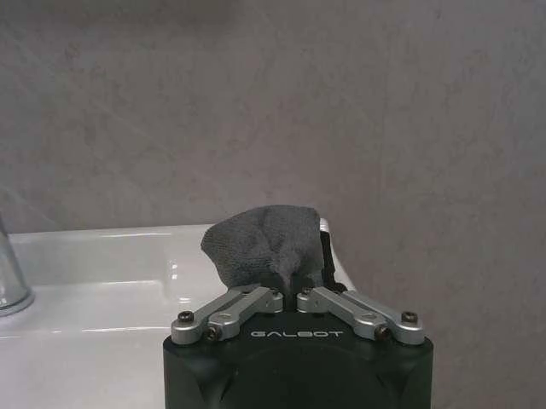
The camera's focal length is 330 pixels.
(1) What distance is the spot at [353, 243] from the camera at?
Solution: 50.0 centimeters.
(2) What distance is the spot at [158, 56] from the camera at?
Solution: 39.5 centimeters.
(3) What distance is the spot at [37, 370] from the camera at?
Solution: 35.8 centimeters.
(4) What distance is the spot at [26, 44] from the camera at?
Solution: 37.7 centimeters.
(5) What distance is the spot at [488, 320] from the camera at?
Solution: 57.1 centimeters.
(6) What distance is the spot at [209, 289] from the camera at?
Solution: 41.6 centimeters.
